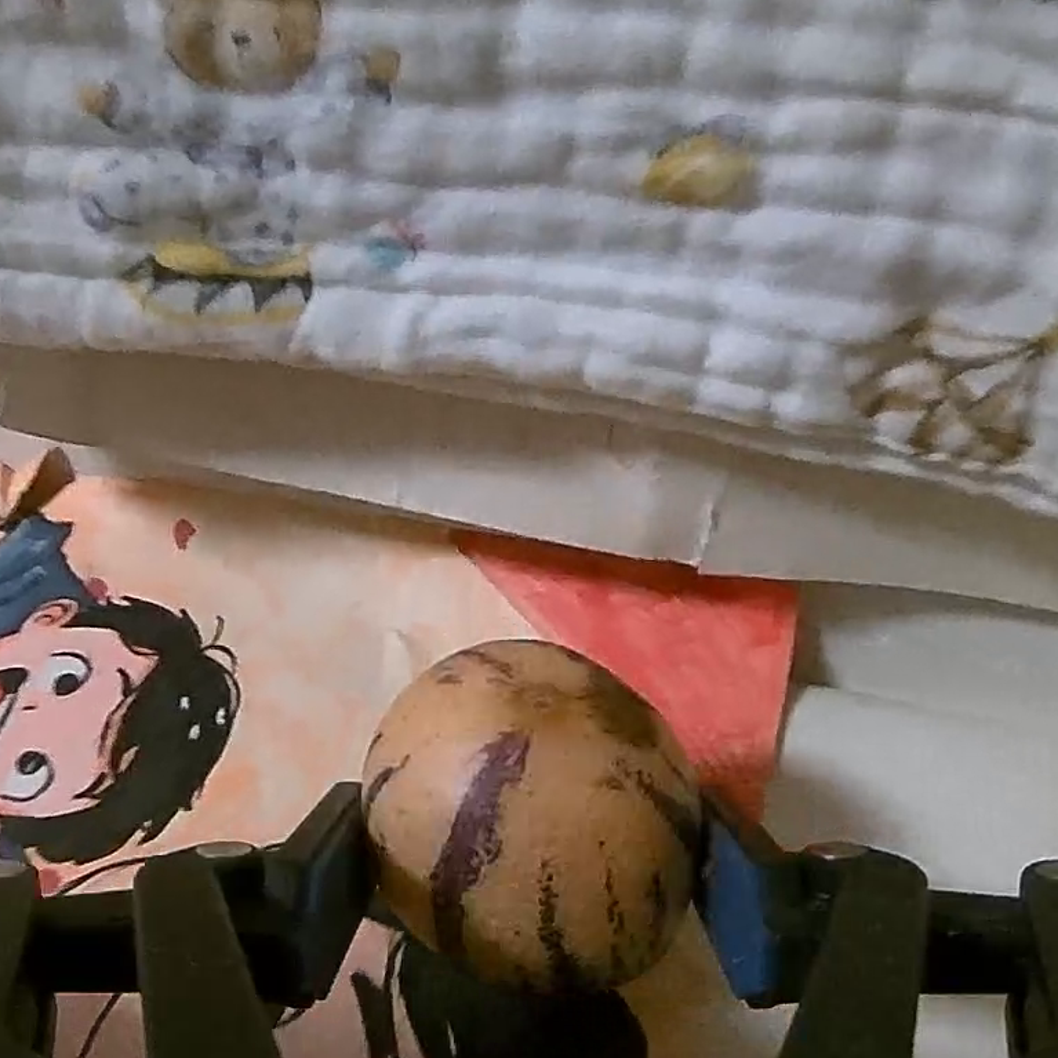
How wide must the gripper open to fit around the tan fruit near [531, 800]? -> 0.041 m
